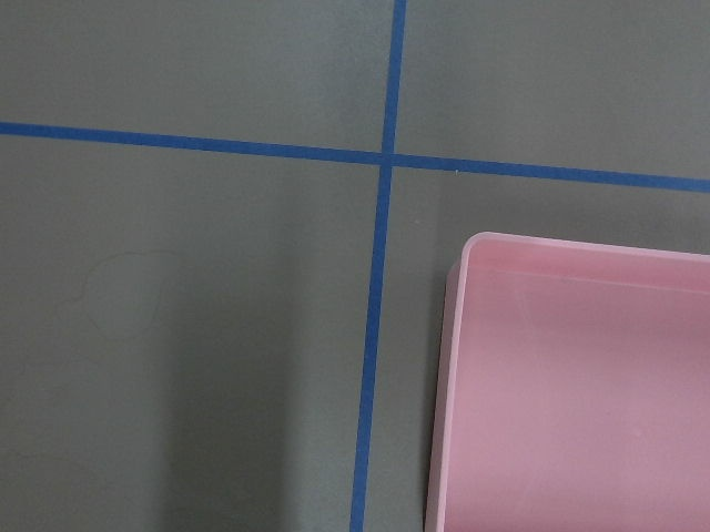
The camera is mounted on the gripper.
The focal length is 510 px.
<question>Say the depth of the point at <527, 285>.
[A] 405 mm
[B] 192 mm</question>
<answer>A</answer>
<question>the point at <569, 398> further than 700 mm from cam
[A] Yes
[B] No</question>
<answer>B</answer>
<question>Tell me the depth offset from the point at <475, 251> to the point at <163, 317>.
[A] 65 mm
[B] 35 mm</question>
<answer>A</answer>
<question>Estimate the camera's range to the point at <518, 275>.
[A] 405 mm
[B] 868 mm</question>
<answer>A</answer>
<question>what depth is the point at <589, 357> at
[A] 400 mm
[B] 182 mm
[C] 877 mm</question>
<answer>A</answer>
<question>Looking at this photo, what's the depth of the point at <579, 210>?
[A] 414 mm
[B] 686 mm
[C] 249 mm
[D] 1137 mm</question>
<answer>A</answer>
